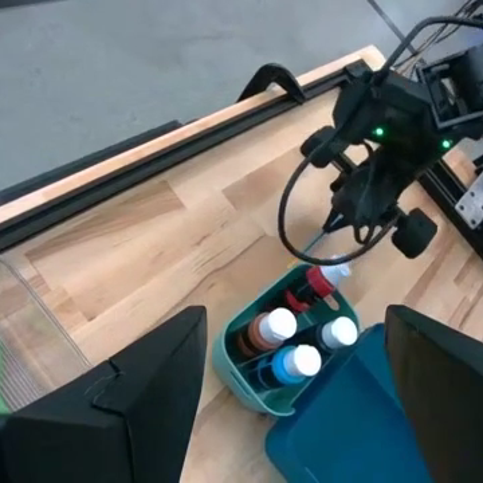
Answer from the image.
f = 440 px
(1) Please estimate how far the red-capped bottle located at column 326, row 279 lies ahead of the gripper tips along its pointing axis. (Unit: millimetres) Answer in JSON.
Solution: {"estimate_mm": 320}
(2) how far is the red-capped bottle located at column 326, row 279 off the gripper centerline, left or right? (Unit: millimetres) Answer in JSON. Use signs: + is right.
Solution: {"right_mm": 60}
